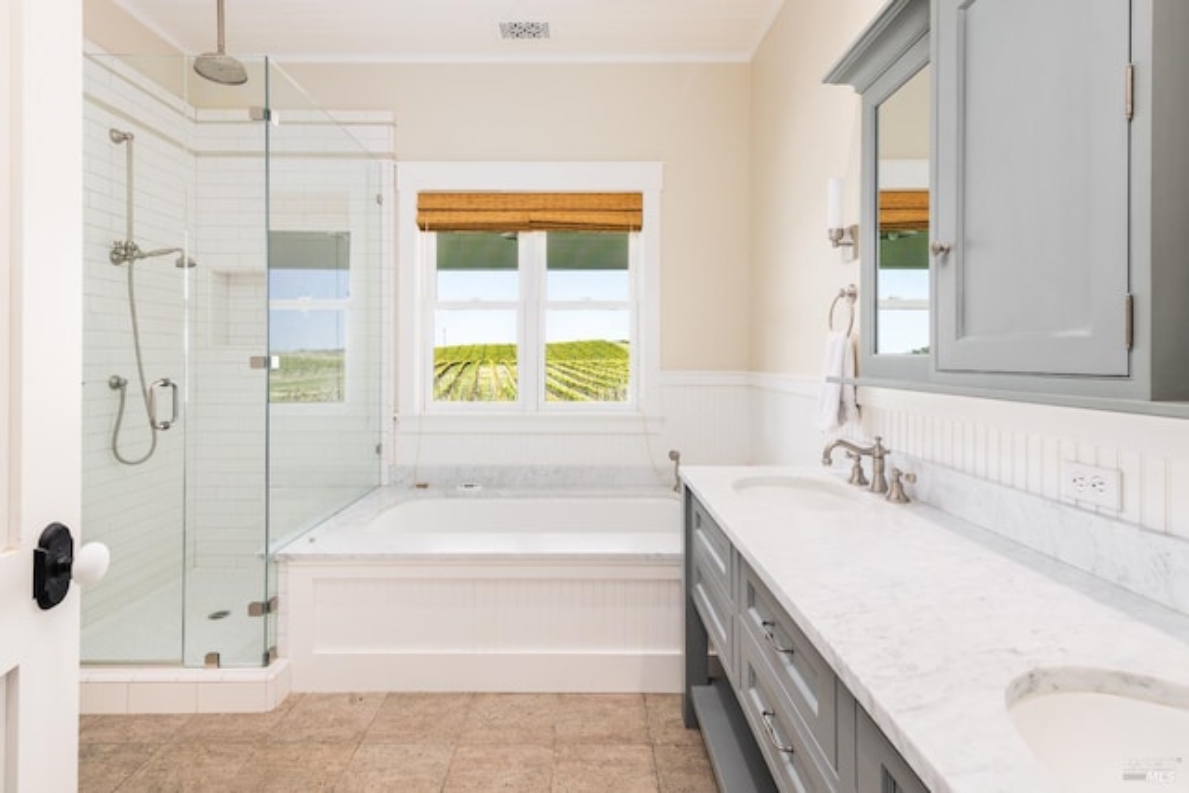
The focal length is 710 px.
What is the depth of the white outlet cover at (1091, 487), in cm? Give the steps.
Edges: (1061, 480), (1122, 492)
Physical size ~ 10.9 cm
Apparent size = sqrt((1122 - 1061)**2 + (492 - 480)**2) = 62 px
Distance = focal length * physical size / apparent size = 710 * 10.9 / 62 = 124.8 cm
